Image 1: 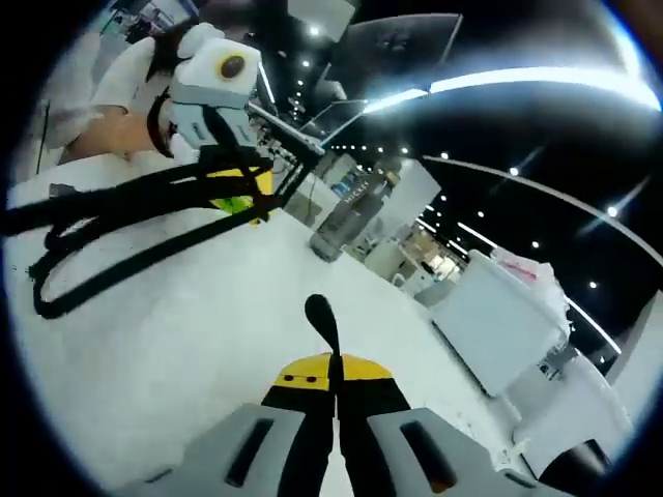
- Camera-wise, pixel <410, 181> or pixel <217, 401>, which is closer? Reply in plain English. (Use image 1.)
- Should be pixel <217, 401>.
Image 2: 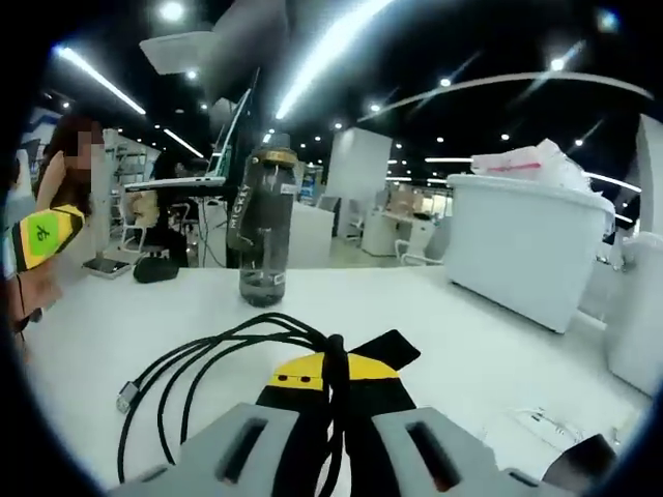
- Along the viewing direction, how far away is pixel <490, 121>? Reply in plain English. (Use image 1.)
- It's 209.3 centimeters away.
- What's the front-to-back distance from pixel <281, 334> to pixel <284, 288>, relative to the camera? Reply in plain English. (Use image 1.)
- 7.0 centimeters behind.
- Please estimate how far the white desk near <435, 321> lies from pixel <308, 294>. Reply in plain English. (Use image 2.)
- Roughly 21.8 centimeters in a straight line.
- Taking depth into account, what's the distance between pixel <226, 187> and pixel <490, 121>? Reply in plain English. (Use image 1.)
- Around 333.0 centimeters, point to point.
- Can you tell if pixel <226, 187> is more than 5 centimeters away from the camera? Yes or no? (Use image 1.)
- Yes
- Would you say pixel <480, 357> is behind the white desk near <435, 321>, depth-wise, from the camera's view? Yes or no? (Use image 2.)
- No
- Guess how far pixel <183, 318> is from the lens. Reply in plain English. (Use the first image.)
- Roughly 11.5 centimeters from the viewpoint.
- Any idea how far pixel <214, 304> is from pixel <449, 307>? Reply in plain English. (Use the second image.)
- Best guess: 40.7 centimeters.
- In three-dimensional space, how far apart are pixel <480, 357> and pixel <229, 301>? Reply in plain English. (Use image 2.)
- About 36.4 centimeters.
